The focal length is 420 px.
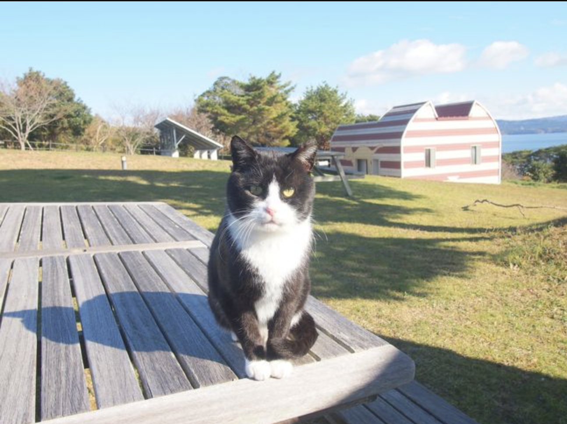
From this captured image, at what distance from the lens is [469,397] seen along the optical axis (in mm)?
2666

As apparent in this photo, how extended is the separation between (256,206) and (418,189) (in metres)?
11.6

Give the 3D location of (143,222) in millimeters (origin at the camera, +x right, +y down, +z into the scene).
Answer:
(-1261, 93, 3826)

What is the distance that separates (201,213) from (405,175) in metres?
11.1

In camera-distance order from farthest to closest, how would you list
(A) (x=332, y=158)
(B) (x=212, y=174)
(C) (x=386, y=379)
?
(B) (x=212, y=174)
(A) (x=332, y=158)
(C) (x=386, y=379)

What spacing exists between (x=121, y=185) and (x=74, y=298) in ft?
26.0

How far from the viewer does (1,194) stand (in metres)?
9.20

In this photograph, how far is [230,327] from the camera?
1694 mm

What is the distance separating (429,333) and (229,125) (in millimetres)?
23915

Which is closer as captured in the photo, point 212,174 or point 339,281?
point 339,281

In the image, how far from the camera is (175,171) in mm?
14094

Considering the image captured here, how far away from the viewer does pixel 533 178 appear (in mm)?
22406

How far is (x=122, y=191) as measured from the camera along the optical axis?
9891 mm

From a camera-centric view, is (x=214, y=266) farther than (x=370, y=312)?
No

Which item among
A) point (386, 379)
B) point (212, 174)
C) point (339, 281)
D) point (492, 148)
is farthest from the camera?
point (492, 148)

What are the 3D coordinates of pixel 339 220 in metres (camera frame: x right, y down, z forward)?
(1.01, 0.16, 7.65)

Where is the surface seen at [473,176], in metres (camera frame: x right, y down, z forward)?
(8.28, -1.56, 18.56)

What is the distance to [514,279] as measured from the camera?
4766mm

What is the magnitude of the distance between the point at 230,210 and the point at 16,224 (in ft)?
9.52

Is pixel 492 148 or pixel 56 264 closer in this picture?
pixel 56 264

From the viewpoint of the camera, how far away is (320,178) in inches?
372

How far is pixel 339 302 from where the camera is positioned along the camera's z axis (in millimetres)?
4129

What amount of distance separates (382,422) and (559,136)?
84037 mm
